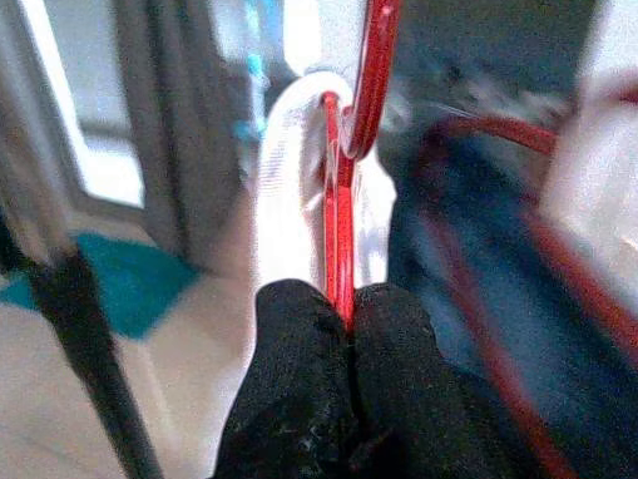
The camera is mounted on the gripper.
Tell me the distance between the camera and the point at (295,250). Give it in centimetres. Roughly is fine. Just the number. -> 13
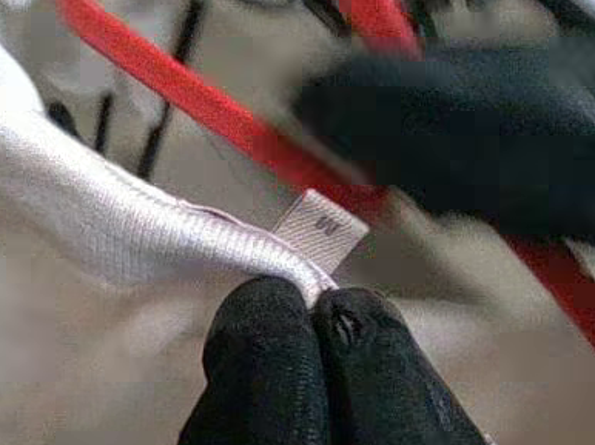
Tell me the distance between the camera and the point at (347,108). Give it in centimetres. Roughly is fine. Just the number. -> 10
